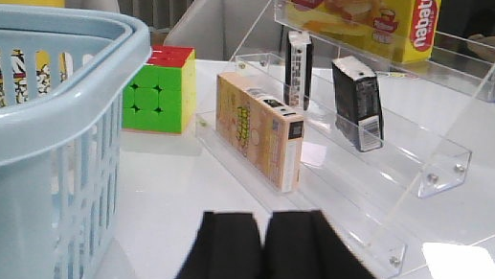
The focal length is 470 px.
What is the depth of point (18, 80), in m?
0.387
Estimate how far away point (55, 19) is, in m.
0.369
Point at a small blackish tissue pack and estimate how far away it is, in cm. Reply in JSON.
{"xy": [357, 104], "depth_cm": 39.8}
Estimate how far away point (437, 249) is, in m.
0.426
